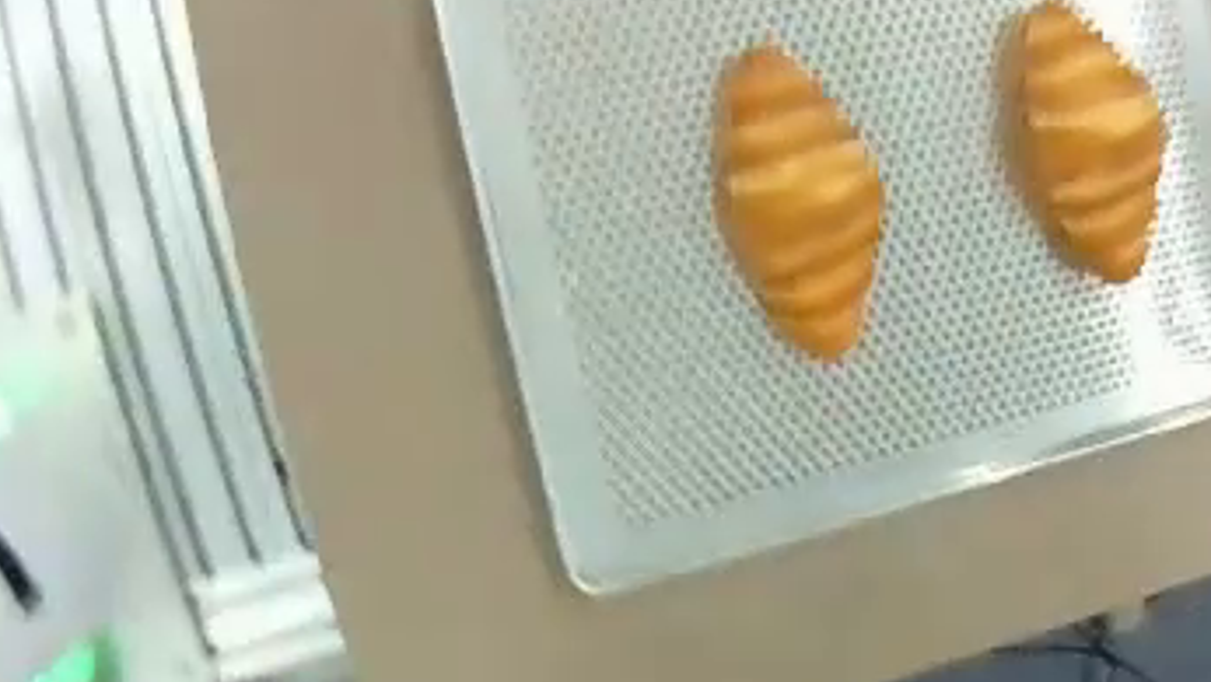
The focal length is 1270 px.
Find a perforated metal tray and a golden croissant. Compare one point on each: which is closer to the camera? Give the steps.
Perforated metal tray: at (691, 442), depth ≈ 59.7 cm
Golden croissant: at (792, 176), depth ≈ 54.3 cm
Compare the depths: 54.3 < 59.7
Closer: golden croissant
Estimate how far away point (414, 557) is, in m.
0.573
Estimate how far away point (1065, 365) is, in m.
0.645
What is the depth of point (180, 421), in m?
0.658
